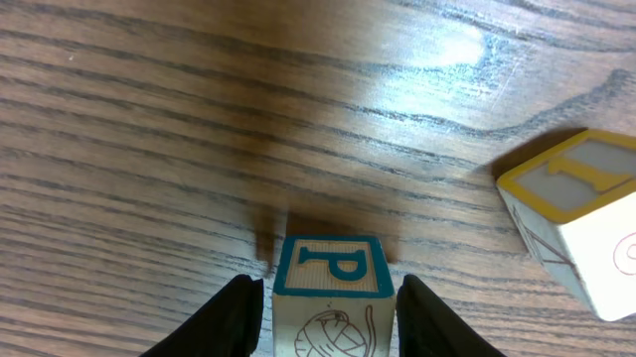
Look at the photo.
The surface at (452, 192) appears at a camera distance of 97 mm.
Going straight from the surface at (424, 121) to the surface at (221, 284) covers 84 mm.
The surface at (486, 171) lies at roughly 94 mm from the camera.
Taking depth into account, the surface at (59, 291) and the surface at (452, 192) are 137 mm apart.
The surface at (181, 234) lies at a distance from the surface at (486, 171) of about 96 mm.
